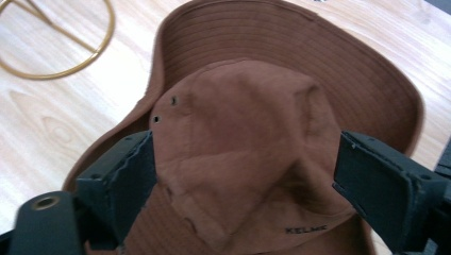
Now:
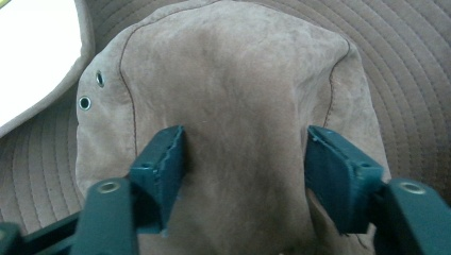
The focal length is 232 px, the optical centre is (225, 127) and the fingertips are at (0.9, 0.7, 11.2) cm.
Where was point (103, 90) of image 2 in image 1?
[173, 108]
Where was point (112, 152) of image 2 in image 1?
[173, 148]
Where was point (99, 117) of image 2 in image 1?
[166, 127]
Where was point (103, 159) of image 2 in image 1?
[167, 153]
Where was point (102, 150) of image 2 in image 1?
[167, 147]
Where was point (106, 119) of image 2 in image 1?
[170, 128]
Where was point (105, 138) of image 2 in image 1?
[169, 140]
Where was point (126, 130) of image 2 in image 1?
[184, 133]
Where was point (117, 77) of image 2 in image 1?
[187, 97]
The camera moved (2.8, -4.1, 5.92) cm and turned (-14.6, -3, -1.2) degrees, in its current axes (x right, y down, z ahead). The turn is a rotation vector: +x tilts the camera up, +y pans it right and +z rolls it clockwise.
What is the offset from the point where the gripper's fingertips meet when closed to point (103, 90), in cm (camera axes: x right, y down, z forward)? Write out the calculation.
Same point in image 1: (173, 108)
Lens distortion: small
With the camera's turn undone = (173, 108) rotated by (14.6, 3, 1.2) degrees = (184, 45)
Shift in x = 184 - 103 = 81 px
Pixels from centre = 184 - 225 = -41 px
Depth = (focal length * move right - pixels from centre * move ahead) / shift = (232 * 2.8 - (-41) * 5.92) / 81 = (649.6 - (-242.72)) / 81 = 892.32 / 81 = 11.0 cm
Right of the camera = (x - centre x) * depth / focal length = (103 - 225) * 11.0 / 232 = -5.8 cm
Down from the camera = (y - centre y) * depth / focal length = (90 - 127) * 11.0 / 232 = -1.8 cm
Offset = (right, down, depth) - fingertips = (-5.8, -1.8, 11.0) - (0.9, 0.7, 11.2) = (-6.7, -2.5, -0.2) cm
Between the fingers? no
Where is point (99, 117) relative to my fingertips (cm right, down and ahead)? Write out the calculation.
Same point in image 1: (166, 127)
Lens distortion: small
With the camera's turn undone = (166, 127) rotated by (14.6, 3, 1.2) degrees = (178, 66)
Shift in x = 178 - 99 = 79 px
Pixels from centre = 178 - 225 = -47 px
Depth = (focal length * move right - pixels from centre * move ahead) / shift = (232 * 2.8 - (-47) * 5.92) / 79 = (649.6 - (-278.24)) / 79 = 927.84 / 79 = 11.7 cm
Right of the camera = (x - centre x) * depth / focal length = (99 - 225) * 11.7 / 232 = -6.4 cm
Down from the camera = (y - centre y) * depth / focal length = (117 - 127) * 11.7 / 232 = -0.5 cm
Offset = (right, down, depth) - fingertips = (-6.4, -0.5, 11.7) - (0.9, 0.7, 11.2) = (-7.3, -1.2, 0.5) cm
Between the fingers? no
